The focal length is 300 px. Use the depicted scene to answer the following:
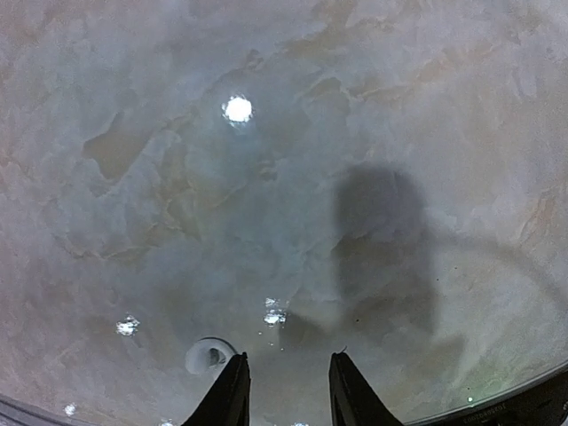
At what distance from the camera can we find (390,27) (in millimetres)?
115

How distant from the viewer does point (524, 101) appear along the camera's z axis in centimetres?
11.6

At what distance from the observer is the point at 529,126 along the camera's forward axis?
118 millimetres

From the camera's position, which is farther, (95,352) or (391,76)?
(95,352)

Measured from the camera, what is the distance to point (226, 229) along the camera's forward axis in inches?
5.30

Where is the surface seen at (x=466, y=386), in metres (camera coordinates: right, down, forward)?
(0.113, 0.109, 0.143)

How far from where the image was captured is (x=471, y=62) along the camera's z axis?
0.115 meters

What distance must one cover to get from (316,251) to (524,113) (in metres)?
0.131

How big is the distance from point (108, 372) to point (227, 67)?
19.4cm

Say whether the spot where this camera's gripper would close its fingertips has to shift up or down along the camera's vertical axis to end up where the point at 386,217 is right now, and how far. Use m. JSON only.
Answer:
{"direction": "up", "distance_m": 0.050}

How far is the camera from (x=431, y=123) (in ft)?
0.399

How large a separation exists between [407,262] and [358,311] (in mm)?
34

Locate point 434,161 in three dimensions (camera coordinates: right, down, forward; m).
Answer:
(0.067, -0.023, 0.124)

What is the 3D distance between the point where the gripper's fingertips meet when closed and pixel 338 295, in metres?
0.052

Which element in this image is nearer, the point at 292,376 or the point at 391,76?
the point at 391,76

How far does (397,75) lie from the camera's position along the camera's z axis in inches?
4.69

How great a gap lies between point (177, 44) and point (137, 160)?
59mm

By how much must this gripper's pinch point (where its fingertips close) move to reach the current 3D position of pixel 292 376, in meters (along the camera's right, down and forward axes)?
(0.003, 0.036, 0.053)

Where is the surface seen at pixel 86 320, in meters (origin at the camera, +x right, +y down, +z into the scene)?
(-0.122, 0.067, 0.150)

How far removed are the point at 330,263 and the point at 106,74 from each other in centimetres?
14.6

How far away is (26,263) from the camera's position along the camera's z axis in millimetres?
147

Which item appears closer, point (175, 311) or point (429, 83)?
point (429, 83)

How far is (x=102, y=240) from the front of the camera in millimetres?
140

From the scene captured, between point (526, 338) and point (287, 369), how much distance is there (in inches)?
5.93

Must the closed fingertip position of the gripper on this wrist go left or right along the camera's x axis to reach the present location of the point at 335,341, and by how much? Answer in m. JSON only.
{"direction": "right", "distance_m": 0.024}
